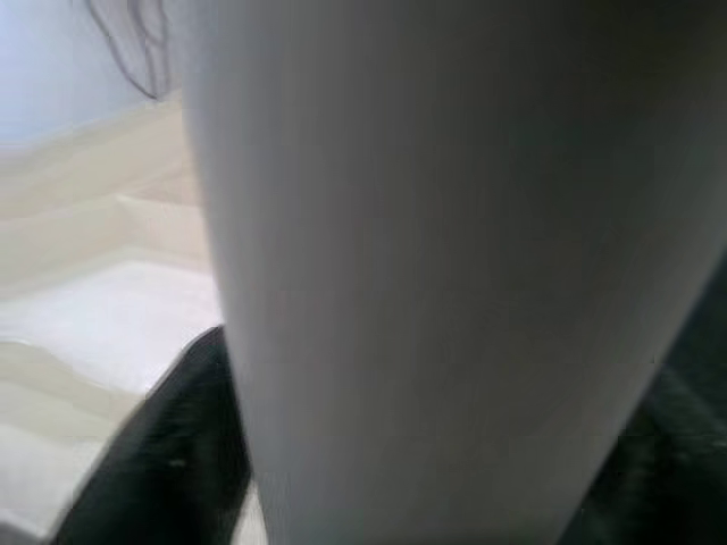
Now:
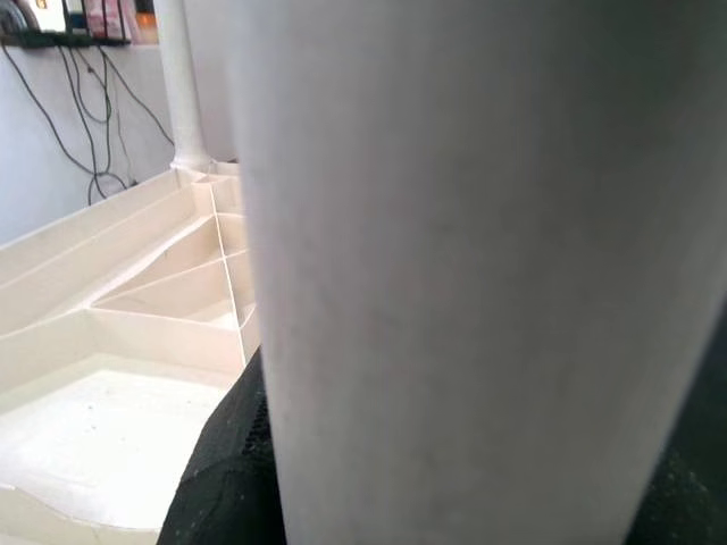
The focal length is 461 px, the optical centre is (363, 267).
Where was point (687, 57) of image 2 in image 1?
out of view
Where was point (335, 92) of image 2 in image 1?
out of view
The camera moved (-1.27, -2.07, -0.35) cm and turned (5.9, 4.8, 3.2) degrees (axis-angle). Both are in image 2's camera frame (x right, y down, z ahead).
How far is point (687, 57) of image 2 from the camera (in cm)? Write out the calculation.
Match in image 1: out of view, so can't triangulate
Depth ≈ 3.7 cm
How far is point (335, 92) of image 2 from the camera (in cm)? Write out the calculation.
Match in image 1: out of view, so can't triangulate
Depth ≈ 4.2 cm
